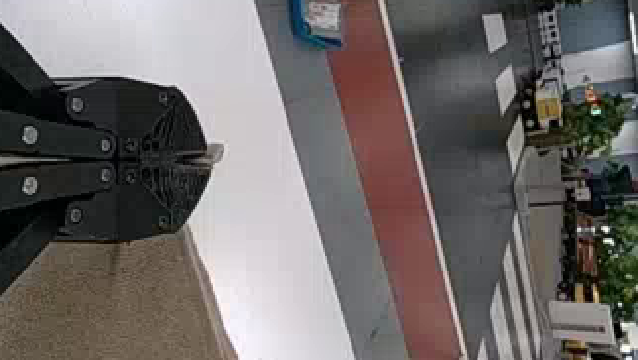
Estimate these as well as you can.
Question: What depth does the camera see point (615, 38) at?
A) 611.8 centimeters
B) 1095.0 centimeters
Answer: B

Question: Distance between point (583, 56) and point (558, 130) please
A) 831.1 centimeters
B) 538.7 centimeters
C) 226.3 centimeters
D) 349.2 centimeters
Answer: B

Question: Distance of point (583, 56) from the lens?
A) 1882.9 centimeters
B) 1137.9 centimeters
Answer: B

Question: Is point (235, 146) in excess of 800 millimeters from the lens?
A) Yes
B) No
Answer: B

